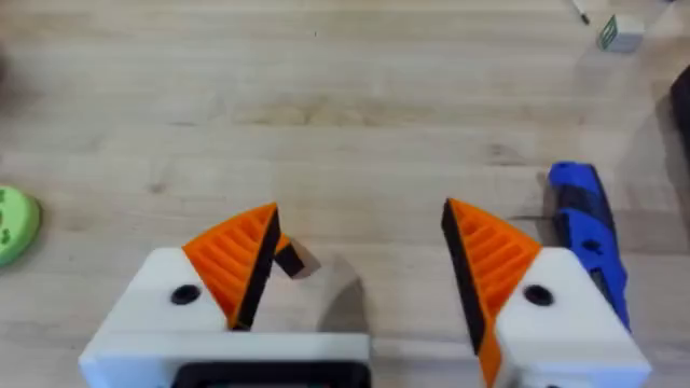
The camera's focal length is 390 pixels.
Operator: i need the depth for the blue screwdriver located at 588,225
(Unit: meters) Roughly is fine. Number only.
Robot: 0.36
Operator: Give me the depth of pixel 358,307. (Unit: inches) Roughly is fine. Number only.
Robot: 15
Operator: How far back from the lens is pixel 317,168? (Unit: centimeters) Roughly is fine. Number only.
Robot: 44
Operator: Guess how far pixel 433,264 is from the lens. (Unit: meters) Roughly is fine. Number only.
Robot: 0.39
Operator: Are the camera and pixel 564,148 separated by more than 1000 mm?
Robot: no
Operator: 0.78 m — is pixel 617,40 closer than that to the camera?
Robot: yes
